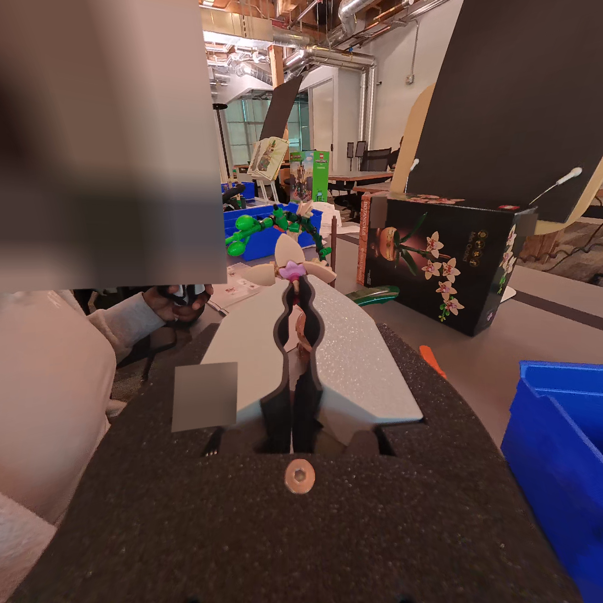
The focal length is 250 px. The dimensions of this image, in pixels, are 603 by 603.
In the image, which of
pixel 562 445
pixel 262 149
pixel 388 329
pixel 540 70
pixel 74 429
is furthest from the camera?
pixel 262 149

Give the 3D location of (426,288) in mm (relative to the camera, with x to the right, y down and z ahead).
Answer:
(217, -22, 441)

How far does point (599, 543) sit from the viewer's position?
0.146 meters

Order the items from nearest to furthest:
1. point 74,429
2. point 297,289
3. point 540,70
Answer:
point 297,289, point 74,429, point 540,70

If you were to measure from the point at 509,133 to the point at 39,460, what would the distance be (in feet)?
2.270

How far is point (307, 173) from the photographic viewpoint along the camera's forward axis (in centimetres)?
114.3

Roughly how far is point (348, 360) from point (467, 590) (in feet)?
0.162

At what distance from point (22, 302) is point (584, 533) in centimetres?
47.8

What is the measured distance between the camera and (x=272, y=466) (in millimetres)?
51

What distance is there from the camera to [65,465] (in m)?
0.224

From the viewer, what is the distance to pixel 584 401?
20.9 cm

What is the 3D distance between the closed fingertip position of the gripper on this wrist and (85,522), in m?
0.116

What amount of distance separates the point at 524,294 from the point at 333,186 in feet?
8.753

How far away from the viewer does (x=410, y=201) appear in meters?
0.417

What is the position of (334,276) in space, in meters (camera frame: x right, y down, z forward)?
(0.019, -0.014, 0.143)

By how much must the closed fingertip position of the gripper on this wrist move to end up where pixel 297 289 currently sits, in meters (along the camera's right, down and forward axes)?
(0.000, 0.004, -0.013)

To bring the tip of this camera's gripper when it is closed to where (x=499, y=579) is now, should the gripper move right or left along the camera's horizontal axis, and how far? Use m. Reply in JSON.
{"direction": "right", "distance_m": 0.032}

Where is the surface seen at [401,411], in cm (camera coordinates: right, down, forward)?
(2.6, 2.8, 6.5)

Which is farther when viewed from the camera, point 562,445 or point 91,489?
point 562,445

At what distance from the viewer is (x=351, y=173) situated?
2917 mm

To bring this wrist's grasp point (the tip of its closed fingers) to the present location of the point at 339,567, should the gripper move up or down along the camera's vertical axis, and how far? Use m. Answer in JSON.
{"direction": "down", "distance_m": 0.051}

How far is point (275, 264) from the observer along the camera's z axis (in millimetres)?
153

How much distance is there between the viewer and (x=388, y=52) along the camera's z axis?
4771 millimetres

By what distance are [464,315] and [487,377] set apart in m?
0.104

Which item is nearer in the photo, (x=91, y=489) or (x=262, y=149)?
(x=91, y=489)

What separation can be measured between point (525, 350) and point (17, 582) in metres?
0.552

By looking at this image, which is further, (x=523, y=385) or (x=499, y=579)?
(x=523, y=385)
